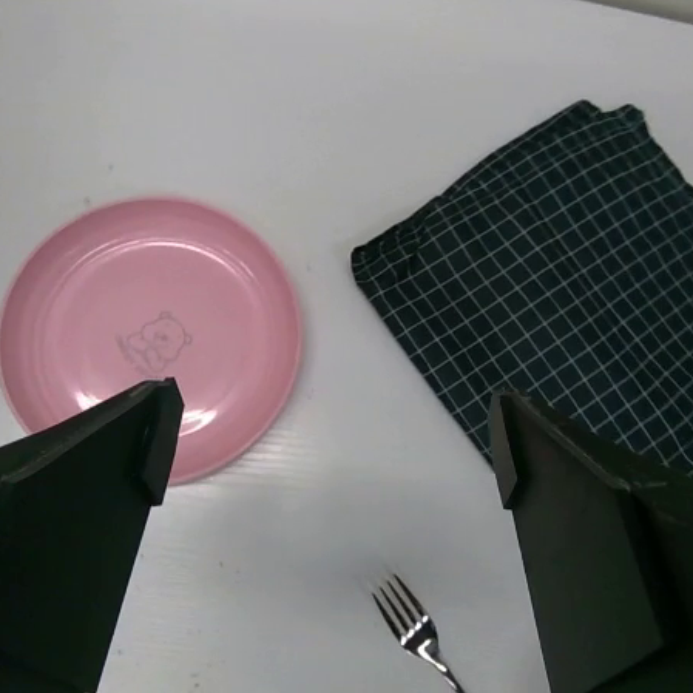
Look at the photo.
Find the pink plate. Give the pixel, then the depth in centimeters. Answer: (150,334), 42.7 cm
